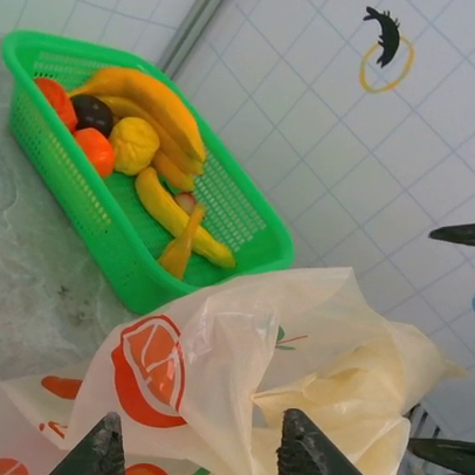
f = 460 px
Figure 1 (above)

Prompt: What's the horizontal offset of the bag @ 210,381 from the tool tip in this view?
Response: Right: 0.004 metres

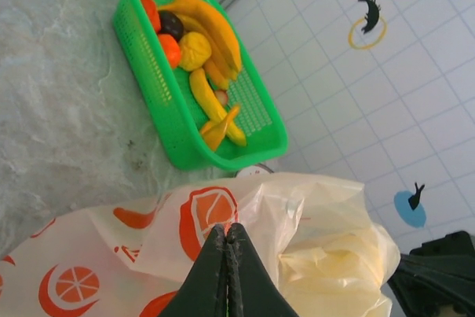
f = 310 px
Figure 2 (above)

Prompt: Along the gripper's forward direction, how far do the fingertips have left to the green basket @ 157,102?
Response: Around 0.362 metres

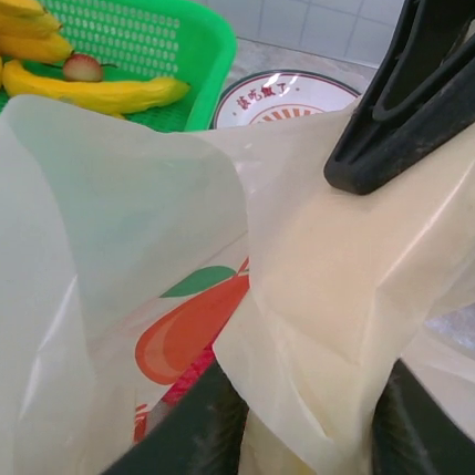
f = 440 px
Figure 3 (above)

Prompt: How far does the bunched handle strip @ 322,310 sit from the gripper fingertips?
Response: Around 0.019 metres

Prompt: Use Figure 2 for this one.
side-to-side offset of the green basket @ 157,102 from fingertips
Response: Left: 0.101 metres

